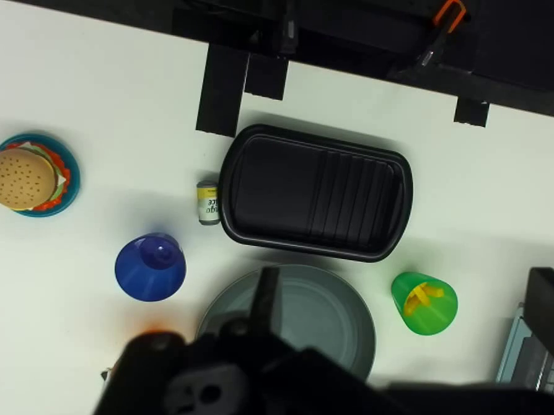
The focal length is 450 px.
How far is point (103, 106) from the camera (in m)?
0.56
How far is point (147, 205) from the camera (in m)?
0.59
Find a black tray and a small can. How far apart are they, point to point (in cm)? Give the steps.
Black tray: at (316, 191), depth ~ 62.0 cm
Small can: at (206, 186), depth ~ 57.7 cm
Gap in the image plane ~ 14.0 cm
Depth gap = 62.0 - 57.7 = 4.3 cm
Total distance = sqrt(gap in the image plane**2 + depth gap**2) = sqrt(14.0**2 + 4.3**2) = 14.6 cm
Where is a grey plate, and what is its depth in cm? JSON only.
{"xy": [321, 321], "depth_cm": 65.5}
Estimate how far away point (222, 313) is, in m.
0.62
